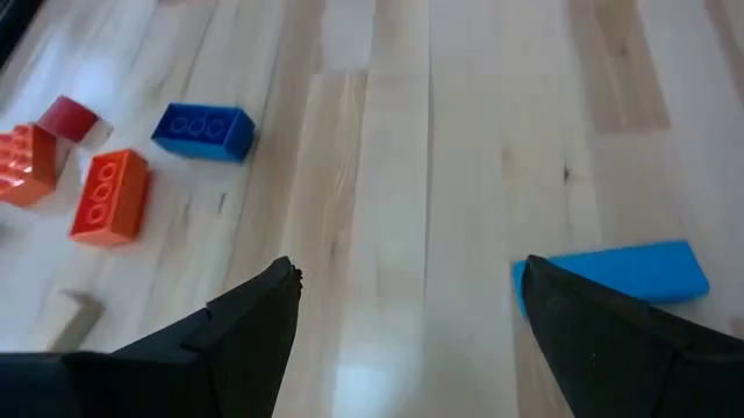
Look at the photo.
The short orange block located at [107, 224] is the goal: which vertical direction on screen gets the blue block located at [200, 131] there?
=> down
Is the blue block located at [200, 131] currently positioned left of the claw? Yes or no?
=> yes
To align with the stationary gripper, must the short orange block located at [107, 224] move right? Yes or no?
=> yes
